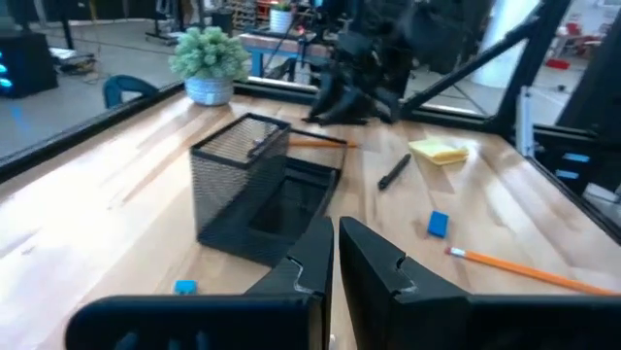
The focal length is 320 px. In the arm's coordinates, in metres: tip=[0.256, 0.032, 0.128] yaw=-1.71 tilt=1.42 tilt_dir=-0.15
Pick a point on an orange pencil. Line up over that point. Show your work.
Orange pencil: at (527, 271)
Where the gripper would land: below the image
Gap right in the image ~ 0.232 m
Gap up in the image ~ 0.154 m
Image right, in the arm's axes = (cos(yaw), sin(yaw)) = (cos(-1.71), sin(-1.71)) = (-0.139, -0.990)
Image up, in the arm's axes = (-sin(yaw), cos(yaw)) = (0.990, -0.139)
Move = gap right * image right + gap up * image up = 0.232 * (-0.139, -0.990) + 0.154 * (0.990, -0.139) = (0.120, -0.251) m
Target = tip + move = (0.256, 0.032) + (0.120, -0.251) = (0.376, -0.219) m
Distance to move = sqrt(0.120**2 + (-0.251)**2) = 0.278 m
Lined up to begin with (within 0.02 m)? 0.278 >= 0.02, so no
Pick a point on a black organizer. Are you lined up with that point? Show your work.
Black organizer: at (264, 183)
Where the gripper would land: below the image
Gap right in the image ~ -0.049 m
Gap up in the image ~ 0.179 m
Image right, in the arm's axes = (cos(yaw), sin(yaw)) = (cos(-1.71), sin(-1.71)) = (-0.139, -0.990)
Image up, in the arm's axes = (-sin(yaw), cos(yaw)) = (0.990, -0.139)
Move = gap right * image right + gap up * image up = -0.049 * (-0.139, -0.990) + 0.179 * (0.990, -0.139) = (0.184, 0.024) m
Target = tip + move = (0.256, 0.032) + (0.184, 0.024) = (0.440, 0.056) m
Distance to move = sqrt(0.184**2 + 0.024**2) = 0.186 m
Lined up (within 0.02 m)? 0.186 >= 0.02, so no
